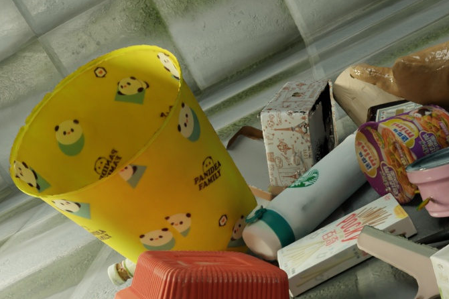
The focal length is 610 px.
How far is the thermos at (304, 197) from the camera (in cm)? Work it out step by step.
Edge pixels: (249, 248), (358, 161)
Real size parallel to the image plane ≈ 18.6 cm
Apparent size = √((358 - 249)² + (248 - 161)²) = 139 px
Depth = focal length × real size / apparent size = 610 × 18.6 / 139 = 81.6 cm
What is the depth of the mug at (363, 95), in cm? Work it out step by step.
Edge pixels: (332, 85), (403, 99)
Real size parallel to the image plane ≈ 11.8 cm
Apparent size = √((403 - 332)² + (99 - 85)²) = 72 px
Depth = focal length × real size / apparent size = 610 × 11.8 / 72 = 100.0 cm
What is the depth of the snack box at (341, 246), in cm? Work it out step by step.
Edge pixels: (287, 273), (406, 211)
Real size parallel to the image plane ≈ 15.4 cm
Apparent size = √((406 - 287)² + (273 - 211)²) = 134 px
Depth = focal length × real size / apparent size = 610 × 15.4 / 134 = 70.1 cm
